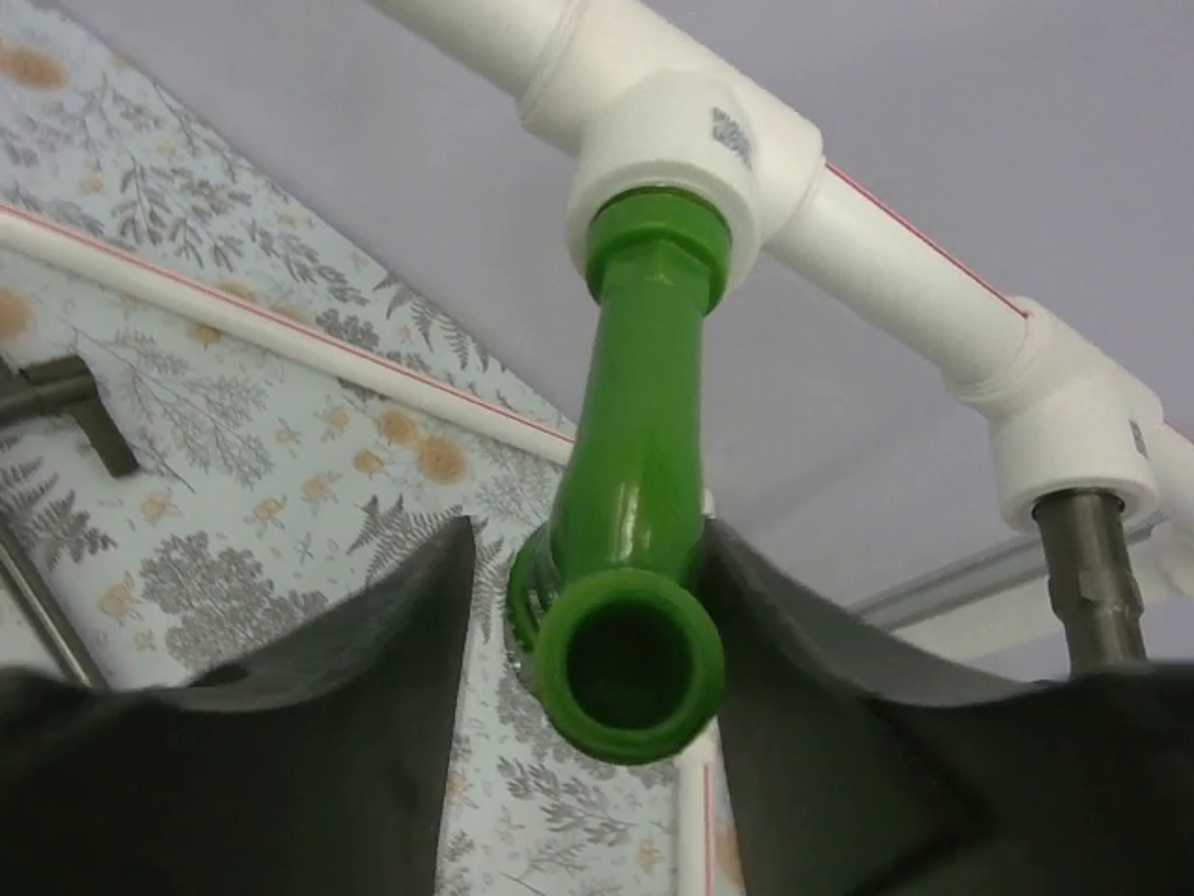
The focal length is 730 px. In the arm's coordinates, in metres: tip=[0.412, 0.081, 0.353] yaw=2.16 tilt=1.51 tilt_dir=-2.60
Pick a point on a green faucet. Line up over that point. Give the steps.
Green faucet: at (616, 648)
Spot straight below the gripper: (216, 797)
Gap right in the picture ≈ -0.018 m (measured in the arm's xy plane; from this camera angle, the point appears right of the landing spot)
Gap up in the picture ≈ -0.038 m (measured in the arm's xy plane; from this camera angle, the point appears above the landing spot)
Picture right, in the arm's axes = (cos(yaw), sin(yaw)) = (cos(2.16), sin(2.16)) = (-0.556, 0.831)
Picture up, in the arm's axes = (-sin(yaw), cos(yaw)) = (-0.831, -0.556)
Move = gap right * picture right + gap up * picture up = -0.018 * (-0.556, 0.831) + (-0.038) * (-0.831, -0.556) = (0.042, 0.006) m
Target = tip + move = (0.412, 0.081) + (0.042, 0.006) = (0.454, 0.087) m
Length of the move = sqrt(0.042^2 + 0.006^2) = 0.042 m
Lined up already (within 0.02 m)? 0.042 >= 0.02, so no
